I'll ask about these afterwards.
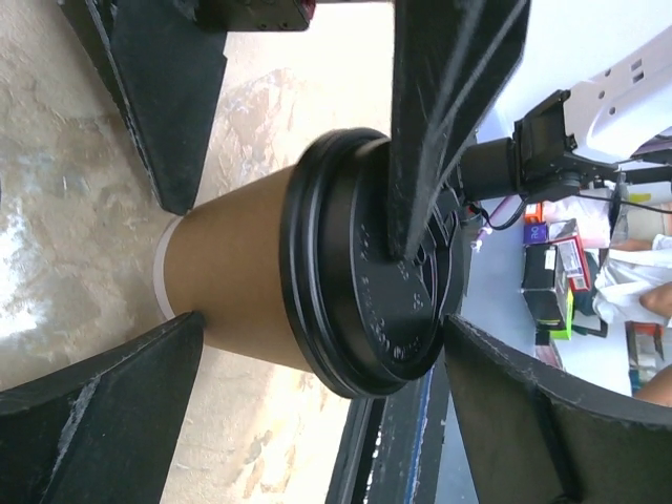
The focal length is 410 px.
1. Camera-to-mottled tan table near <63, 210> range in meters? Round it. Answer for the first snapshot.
The mottled tan table near <63, 210> sits about 0.14 m away.
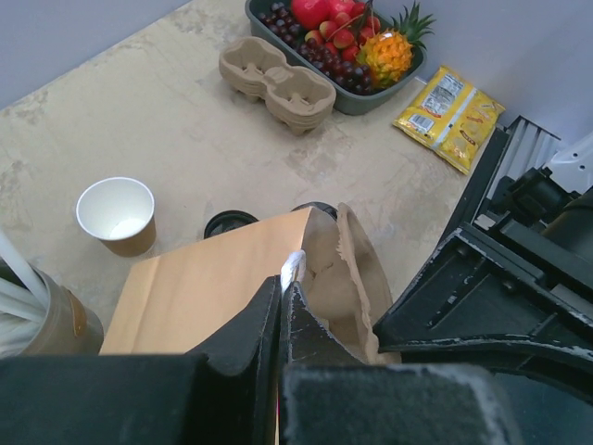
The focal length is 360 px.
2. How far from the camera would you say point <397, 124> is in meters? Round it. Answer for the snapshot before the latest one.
The camera is 0.10 m from point <397, 124>.
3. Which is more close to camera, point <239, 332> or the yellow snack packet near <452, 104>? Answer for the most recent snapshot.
Going with point <239, 332>.
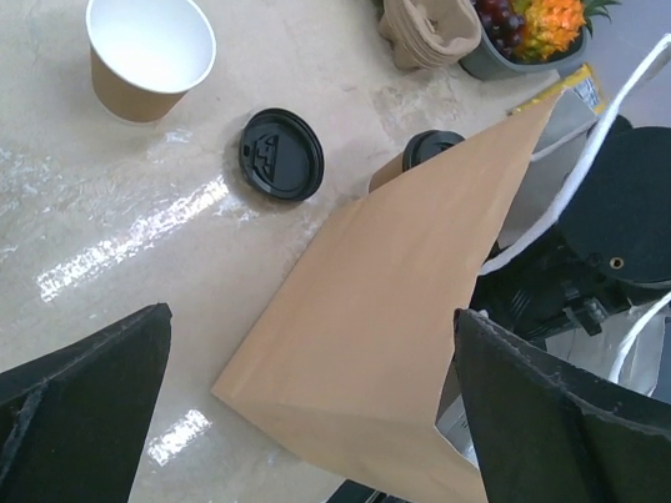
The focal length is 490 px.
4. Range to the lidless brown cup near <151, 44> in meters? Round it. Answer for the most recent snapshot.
Depth: 0.34 m.
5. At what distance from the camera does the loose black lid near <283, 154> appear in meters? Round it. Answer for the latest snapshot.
Around 0.47 m.
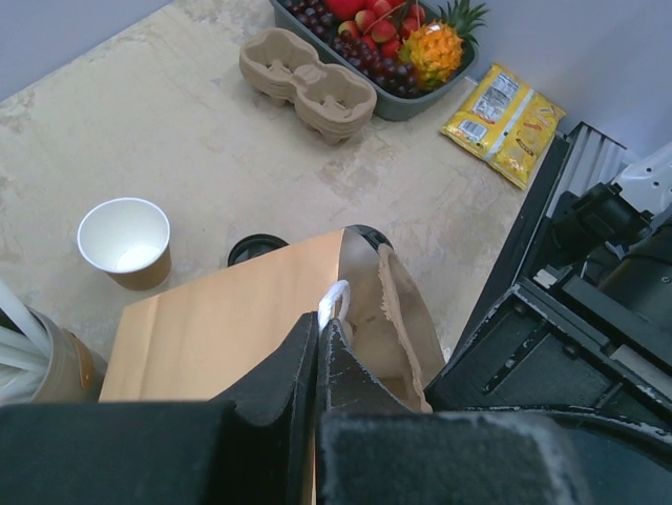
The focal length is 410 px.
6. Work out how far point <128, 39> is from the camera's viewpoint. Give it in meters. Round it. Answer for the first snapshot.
Maybe 0.12 m.
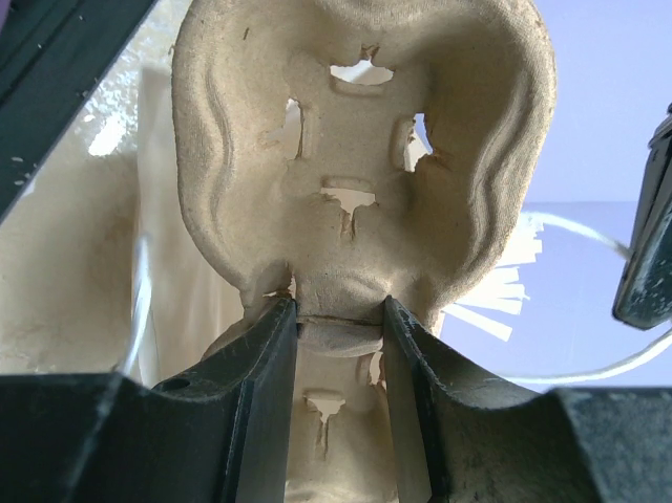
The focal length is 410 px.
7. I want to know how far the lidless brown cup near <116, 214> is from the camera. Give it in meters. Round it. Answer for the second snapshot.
The lidless brown cup near <116, 214> sits about 0.48 m away.
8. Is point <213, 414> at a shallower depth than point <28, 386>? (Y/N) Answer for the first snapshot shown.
N.
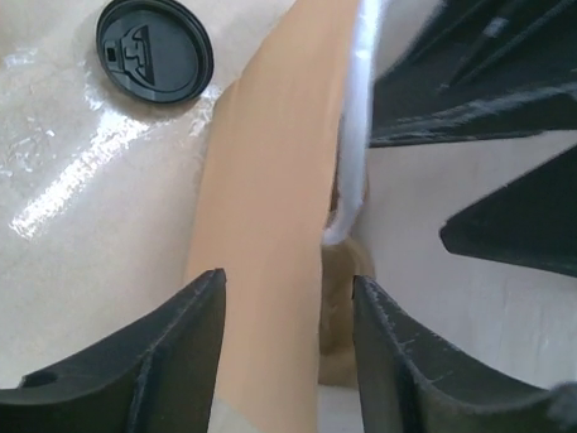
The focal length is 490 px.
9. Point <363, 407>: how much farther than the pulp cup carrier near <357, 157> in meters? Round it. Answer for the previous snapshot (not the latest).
It's 0.03 m deeper.
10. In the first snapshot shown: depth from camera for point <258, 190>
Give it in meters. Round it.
Somewhere near 0.14 m.
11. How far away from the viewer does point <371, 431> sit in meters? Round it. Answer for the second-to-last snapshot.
Close to 0.18 m.
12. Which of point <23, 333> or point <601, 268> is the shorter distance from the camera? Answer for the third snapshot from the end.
Point <23, 333> is nearer the lens.
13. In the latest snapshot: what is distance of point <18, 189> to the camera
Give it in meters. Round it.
Roughly 0.35 m from the viewpoint.
